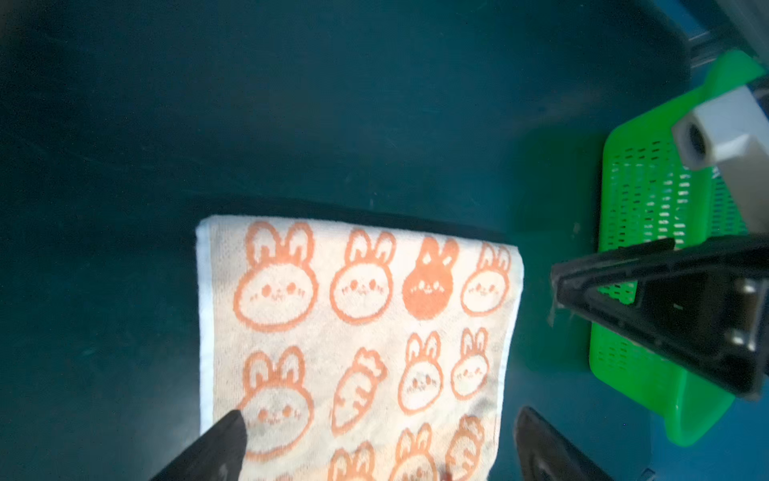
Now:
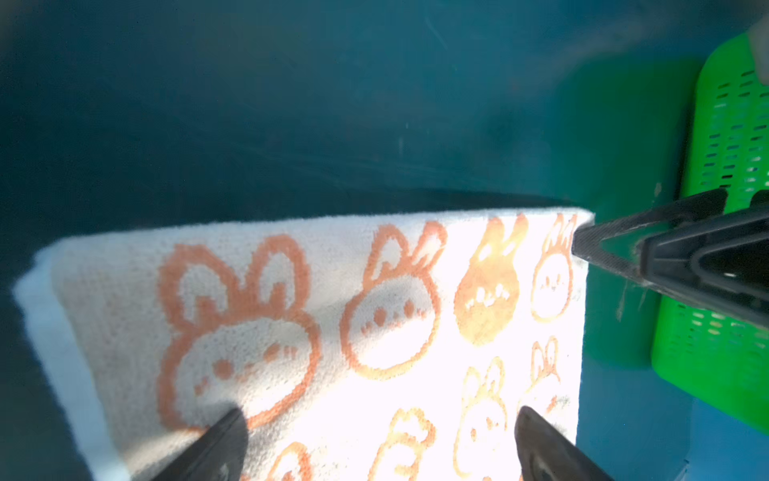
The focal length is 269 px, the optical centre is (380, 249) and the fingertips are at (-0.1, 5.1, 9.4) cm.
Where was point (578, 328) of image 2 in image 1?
[509, 327]
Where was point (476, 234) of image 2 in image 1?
[416, 244]
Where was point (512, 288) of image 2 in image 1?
[447, 286]
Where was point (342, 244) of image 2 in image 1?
[332, 232]
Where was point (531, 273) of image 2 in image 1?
[464, 279]
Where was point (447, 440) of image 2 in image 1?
[394, 381]
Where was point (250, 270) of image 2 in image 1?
[287, 236]
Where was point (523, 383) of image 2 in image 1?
[455, 356]
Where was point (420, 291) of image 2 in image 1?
[381, 274]
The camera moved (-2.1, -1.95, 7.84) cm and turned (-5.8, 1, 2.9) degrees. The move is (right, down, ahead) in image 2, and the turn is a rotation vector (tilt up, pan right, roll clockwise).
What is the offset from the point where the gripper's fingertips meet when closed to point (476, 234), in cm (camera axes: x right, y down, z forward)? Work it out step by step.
Match in image 1: (416, 244)
Lens distortion: small
Without the rotation = (416, 244) rotated by (5.8, -1, -2.9) degrees = (410, 215)
Shift in x = 410 - 476 = -66 px
Pixels from centre = 410 - 380 = 30 px
Depth = (focal length · move right - pixels from centre · move ahead) / shift = (269 · (-2.1) - 30 · 7.84) / (-66) = (-564.9 - 235.2) / (-66) = -800.1 / (-66) = 12.1 cm
Right of the camera = (x - centre x) · depth / focal length = (476 - 380) · 12.1 / 269 = 4.3 cm
Down from the camera = (y - centre y) · depth / focal length = (234 - 249) · 12.1 / 269 = -0.7 cm
From the fingertips = (right, down, depth) - fingertips = (4.3, -0.7, 12.1) - (-0.1, 5.1, 9.4) = (4.4, -5.8, 2.7) cm
Is that point where the fingertips would close? no
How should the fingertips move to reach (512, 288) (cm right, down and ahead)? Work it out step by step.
Match in image 1: (447, 286)
Lens distortion: small
Without the rotation = (447, 286) rotated by (5.8, -1, -2.9) degrees = (443, 255)
Shift in x = 443 - 512 = -69 px
Pixels from centre = 443 - 380 = 63 px
Depth = (focal length · move right - pixels from centre · move ahead) / shift = (269 · (-2.1) - 63 · 7.84) / (-69) = (-564.9 - 493.92) / (-69) = -1058.82 / (-69) = 15.3 cm
Right of the camera = (x - centre x) · depth / focal length = (512 - 380) · 15.3 / 269 = 7.5 cm
Down from the camera = (y - centre y) · depth / focal length = (288 - 249) · 15.3 / 269 = 2.2 cm
From the fingertips = (right, down, depth) - fingertips = (7.5, 2.2, 15.3) - (-0.1, 5.1, 9.4) = (7.6, -2.9, 5.9) cm
Is that point where the fingertips would close? no
